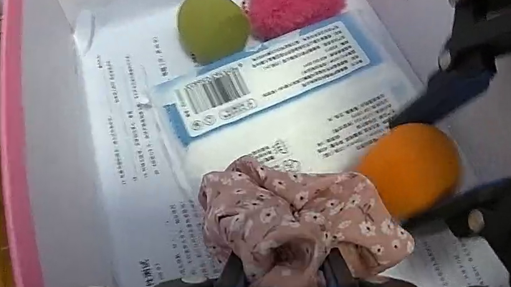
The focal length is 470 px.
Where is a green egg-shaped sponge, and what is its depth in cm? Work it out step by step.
Position in the image: (214, 27)
Endpoints: (180, 38), (242, 10)
Size in pixels = sqrt((242 - 180)**2 + (38 - 10)**2) = 68 px
Actual size ~ 4.1 cm
Depth = focal length * actual size / size in pixels = 470 * 4.1 / 68 = 28.3 cm
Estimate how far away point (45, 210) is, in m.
0.156
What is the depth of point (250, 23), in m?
0.276
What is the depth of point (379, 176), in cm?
18.2
